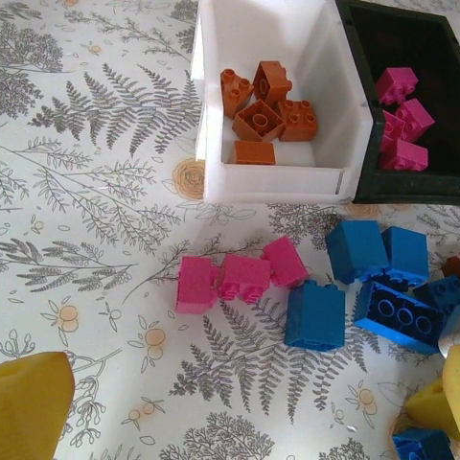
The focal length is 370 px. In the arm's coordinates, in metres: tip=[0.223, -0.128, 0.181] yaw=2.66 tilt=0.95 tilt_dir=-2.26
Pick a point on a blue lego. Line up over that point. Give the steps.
Blue lego: pixel (316, 307)
Going straight down, the gripper lands at: (186, 400)
Error right in the picture: about 0.080 m
Error up in the picture: about 0.056 m
Picture right, in the arm's axes = (cos(yaw), sin(yaw)) = (cos(2.66), sin(2.66)) = (-0.886, 0.463)
Picture up, in the arm's axes = (-sin(yaw), cos(yaw)) = (-0.463, -0.886)
Move = error right * picture right + error up * picture up = 0.080 * (-0.886, 0.463) + 0.056 * (-0.463, -0.886) = (-0.097, -0.013) m
Target = tip + move = (0.223, -0.128) + (-0.097, -0.013) = (0.126, -0.141) m
Distance to move = sqrt((-0.097)^2 + (-0.013)^2) = 0.098 m
Lined up to begin with (within 0.02 m)? 0.098 >= 0.02, so no
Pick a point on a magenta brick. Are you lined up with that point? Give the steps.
Magenta brick: pixel (288, 268)
Going straight down, the gripper lands at: (186, 400)
Error right in the picture: about 0.061 m
Error up in the picture: about 0.082 m
Picture right, in the arm's axes = (cos(yaw), sin(yaw)) = (cos(2.66), sin(2.66)) = (-0.886, 0.463)
Picture up, in the arm's axes = (-sin(yaw), cos(yaw)) = (-0.463, -0.886)
Move = error right * picture right + error up * picture up = 0.061 * (-0.886, 0.463) + 0.082 * (-0.463, -0.886) = (-0.092, -0.044) m
Target = tip + move = (0.223, -0.128) + (-0.092, -0.044) = (0.131, -0.172) m
Distance to move = sqrt((-0.092)^2 + (-0.044)^2) = 0.102 m
Lined up (within 0.02 m)? 0.102 >= 0.02, so no
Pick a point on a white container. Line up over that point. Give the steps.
White container: pixel (299, 34)
Going straight down, the gripper lands at: (186, 400)
Error right in the picture: about 0.077 m
Error up in the picture: about 0.308 m
Picture right, in the arm's axes = (cos(yaw), sin(yaw)) = (cos(2.66), sin(2.66)) = (-0.886, 0.463)
Picture up, in the arm's axes = (-sin(yaw), cos(yaw)) = (-0.463, -0.886)
Move = error right * picture right + error up * picture up = 0.077 * (-0.886, 0.463) + 0.308 * (-0.463, -0.886) = (-0.211, -0.237) m
Target = tip + move = (0.223, -0.128) + (-0.211, -0.237) = (0.012, -0.365) m
Distance to move = sqrt((-0.211)^2 + (-0.237)^2) = 0.317 m
Lined up to begin with (within 0.02 m)? 0.317 >= 0.02, so no
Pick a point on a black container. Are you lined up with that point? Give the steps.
Black container: pixel (386, 37)
Going straight down, the gripper lands at: (186, 400)
Error right in the picture: about 0.165 m
Error up in the picture: about 0.320 m
Picture right, in the arm's axes = (cos(yaw), sin(yaw)) = (cos(2.66), sin(2.66)) = (-0.886, 0.463)
Picture up, in the arm's axes = (-sin(yaw), cos(yaw)) = (-0.463, -0.886)
Move = error right * picture right + error up * picture up = 0.165 * (-0.886, 0.463) + 0.320 * (-0.463, -0.886) = (-0.294, -0.207) m
Target = tip + move = (0.223, -0.128) + (-0.294, -0.207) = (-0.071, -0.335) m
Distance to move = sqrt((-0.294)^2 + (-0.207)^2) = 0.360 m
Lined up (within 0.02 m)? 0.360 >= 0.02, so no
